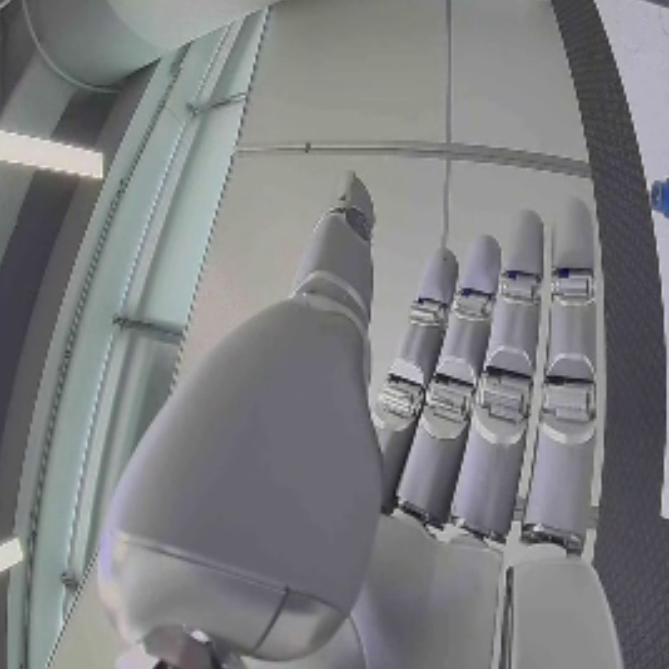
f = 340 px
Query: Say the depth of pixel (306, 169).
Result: 1.39 m
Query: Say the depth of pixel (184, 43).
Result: 1.60 m
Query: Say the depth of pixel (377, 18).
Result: 1.41 m
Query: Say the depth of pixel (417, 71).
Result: 1.27 m
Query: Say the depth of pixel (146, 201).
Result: 1.75 m
